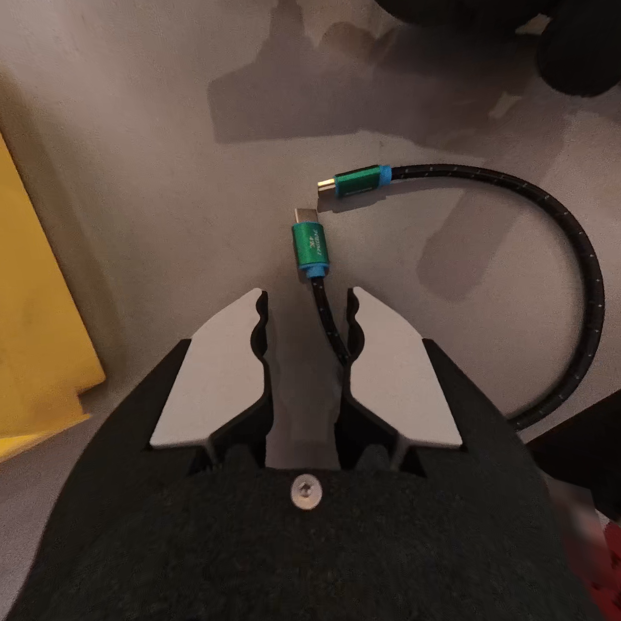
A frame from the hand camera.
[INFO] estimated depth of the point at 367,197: 0.16 metres
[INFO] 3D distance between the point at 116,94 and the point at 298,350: 0.21 metres
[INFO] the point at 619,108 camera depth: 0.16 metres
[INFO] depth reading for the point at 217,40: 0.17 metres
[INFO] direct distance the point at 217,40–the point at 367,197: 0.15 metres
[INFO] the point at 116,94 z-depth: 0.17 metres
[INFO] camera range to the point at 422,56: 0.17 metres
